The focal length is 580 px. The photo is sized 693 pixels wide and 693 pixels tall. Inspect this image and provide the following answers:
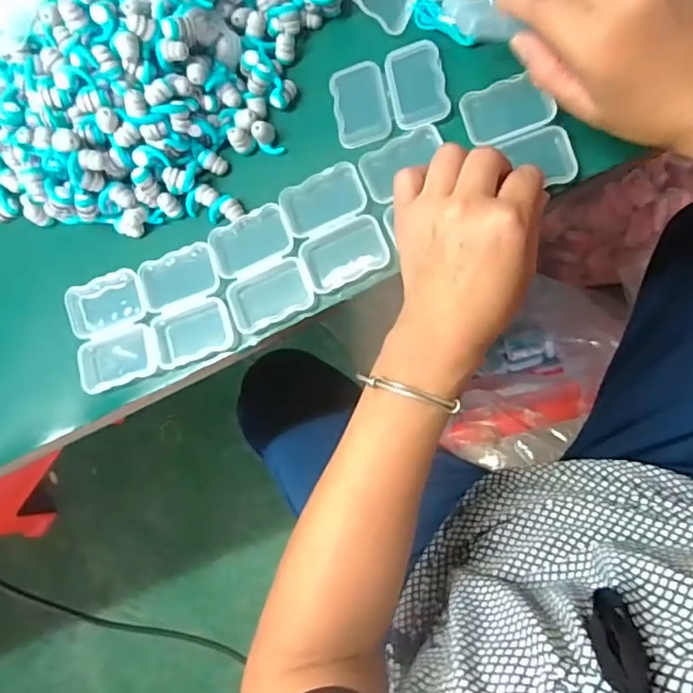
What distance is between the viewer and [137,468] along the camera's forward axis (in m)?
1.262

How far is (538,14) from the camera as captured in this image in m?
0.272

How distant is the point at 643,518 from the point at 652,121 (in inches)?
9.36

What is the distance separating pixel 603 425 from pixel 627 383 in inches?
1.75

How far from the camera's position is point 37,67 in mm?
384

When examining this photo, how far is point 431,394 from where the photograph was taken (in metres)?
0.304

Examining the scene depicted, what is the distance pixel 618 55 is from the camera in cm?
25.3

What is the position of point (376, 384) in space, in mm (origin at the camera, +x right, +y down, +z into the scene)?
(17, 20, 318)

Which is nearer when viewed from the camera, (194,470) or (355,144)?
(355,144)

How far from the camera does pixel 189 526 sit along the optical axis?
4.110 feet

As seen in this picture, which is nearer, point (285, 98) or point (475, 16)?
point (475, 16)

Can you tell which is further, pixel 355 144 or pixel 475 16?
pixel 355 144

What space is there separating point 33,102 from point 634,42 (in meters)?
0.366

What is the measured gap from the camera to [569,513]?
376mm

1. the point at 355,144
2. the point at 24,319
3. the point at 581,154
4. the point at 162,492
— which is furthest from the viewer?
the point at 162,492

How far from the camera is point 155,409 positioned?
1.256 metres

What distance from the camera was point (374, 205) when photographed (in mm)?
372

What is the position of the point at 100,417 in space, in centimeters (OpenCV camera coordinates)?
(-16.9, 4.9, 41.9)

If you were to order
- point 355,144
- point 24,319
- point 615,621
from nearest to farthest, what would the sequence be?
1. point 615,621
2. point 355,144
3. point 24,319

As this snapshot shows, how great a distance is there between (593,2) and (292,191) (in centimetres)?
20.7

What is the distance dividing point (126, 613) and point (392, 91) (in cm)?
117.1

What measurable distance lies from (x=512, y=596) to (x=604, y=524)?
8.1 cm

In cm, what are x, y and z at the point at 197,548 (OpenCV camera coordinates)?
(-30.5, 41.8, 124.4)
